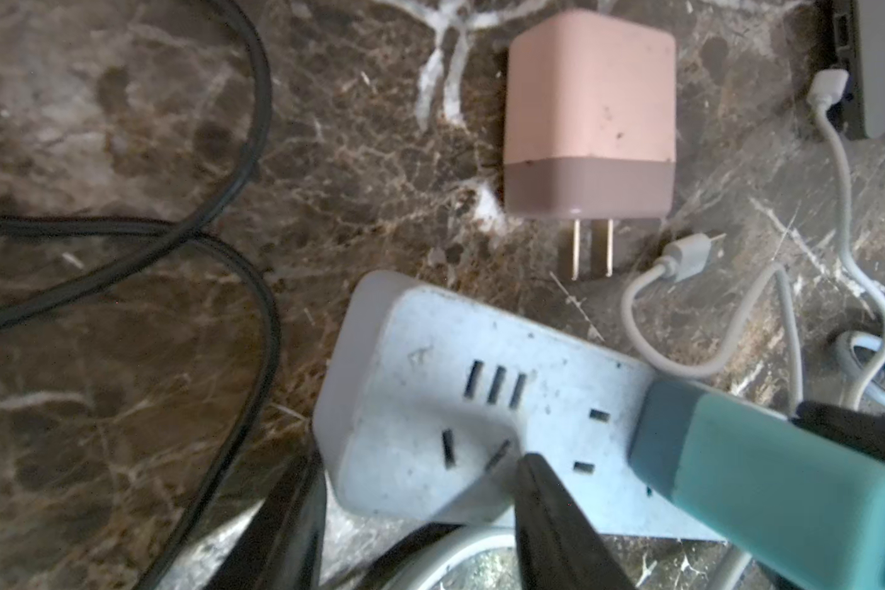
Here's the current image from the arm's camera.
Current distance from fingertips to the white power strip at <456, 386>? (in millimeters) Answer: 26
